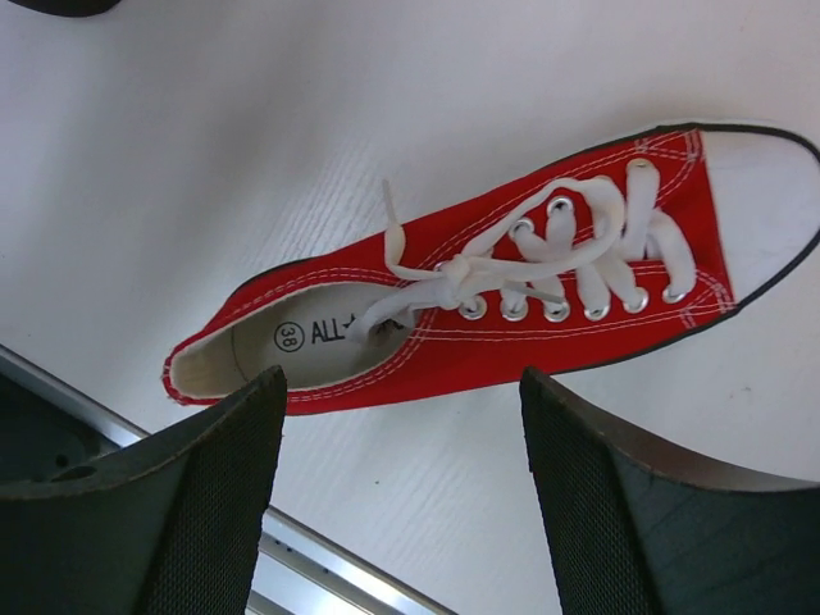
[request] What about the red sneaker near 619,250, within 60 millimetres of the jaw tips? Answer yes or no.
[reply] no
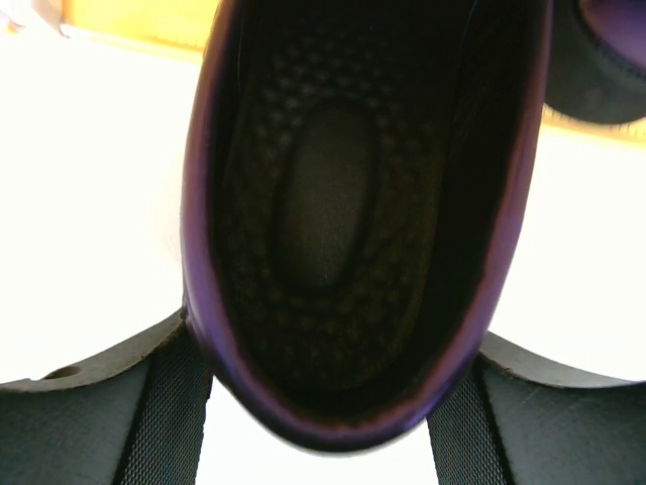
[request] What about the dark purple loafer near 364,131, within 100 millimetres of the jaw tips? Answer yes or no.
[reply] yes
